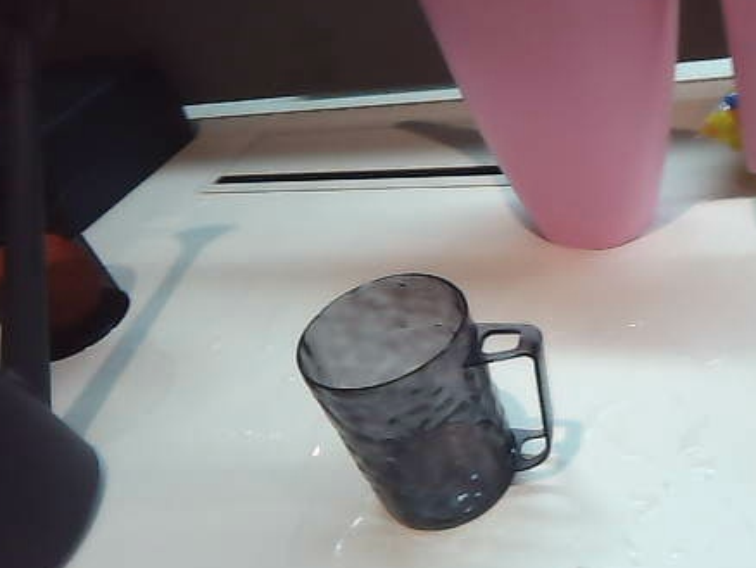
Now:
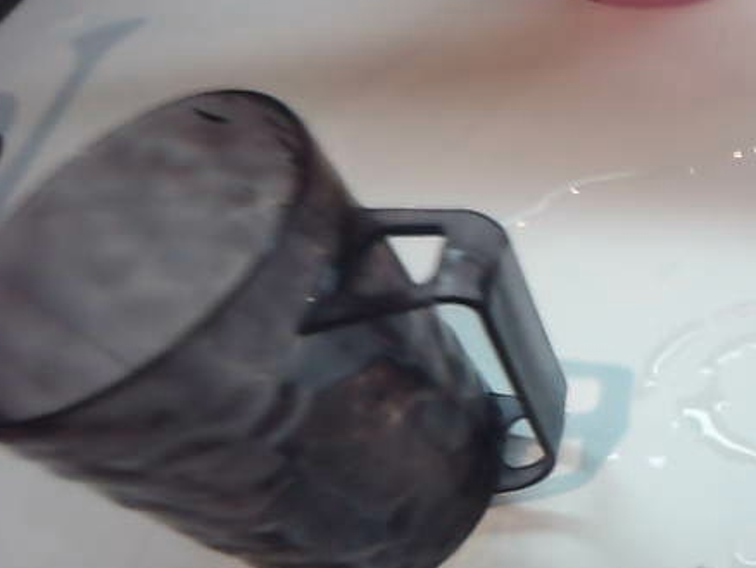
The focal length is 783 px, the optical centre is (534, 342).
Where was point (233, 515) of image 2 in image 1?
[411, 455]
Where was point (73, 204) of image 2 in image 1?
[335, 319]
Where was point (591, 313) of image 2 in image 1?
[557, 397]
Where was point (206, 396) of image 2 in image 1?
[426, 388]
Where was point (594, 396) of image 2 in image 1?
[563, 434]
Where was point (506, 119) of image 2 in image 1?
[503, 301]
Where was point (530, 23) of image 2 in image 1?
[514, 250]
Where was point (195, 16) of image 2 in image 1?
[277, 227]
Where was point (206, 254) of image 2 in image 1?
[389, 346]
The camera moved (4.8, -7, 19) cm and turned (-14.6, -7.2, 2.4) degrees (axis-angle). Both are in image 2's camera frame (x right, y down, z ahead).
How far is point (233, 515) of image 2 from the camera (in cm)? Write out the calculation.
In image 1: (411, 455)
Lens distortion: small
Corrected for the turn = (411, 455) rotated by (14.6, 7.2, -2.4) degrees = (512, 257)
Disparity in x = 512 - 233 = 279 px
Pixels from centre = 512 - 534 = -22 px
Depth = (focal length * move right - pixels from centre * move ahead) / disparity = (783 * 4.8 - (-22) * 19) / 279 = (3758.4 - (-418)) / 279 = 4176.4 / 279 = 15.0 cm
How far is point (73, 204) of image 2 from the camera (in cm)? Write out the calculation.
In image 1: (335, 319)
Lens distortion: small
Corrected for the turn = (335, 319) rotated by (14.6, 7.2, -2.4) degrees = (427, 123)
Disparity in x = 427 - 73 = 354 px
Pixels from centre = 427 - 534 = -107 px
Depth = (focal length * move right - pixels from centre * move ahead) / disparity = (783 * 4.8 - (-107) * 19) / 354 = (3758.4 - (-2033)) / 354 = 5791.4 / 354 = 16.4 cm
